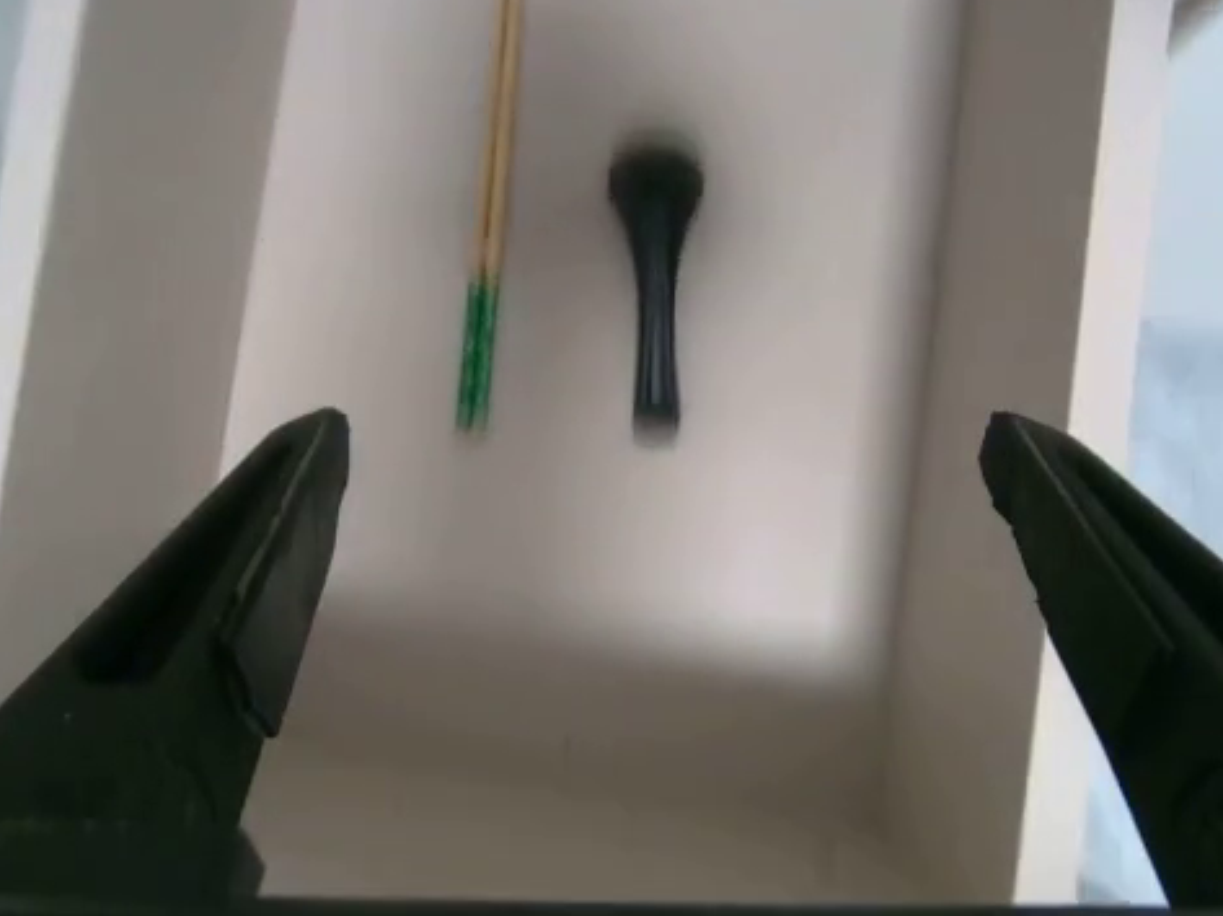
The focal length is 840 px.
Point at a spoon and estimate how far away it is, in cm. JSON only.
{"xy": [652, 288], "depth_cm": 39.7}
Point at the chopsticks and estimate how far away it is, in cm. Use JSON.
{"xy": [489, 210], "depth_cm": 41.2}
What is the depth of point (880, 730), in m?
0.407
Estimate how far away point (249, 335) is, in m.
0.416
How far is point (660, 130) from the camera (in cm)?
40.7
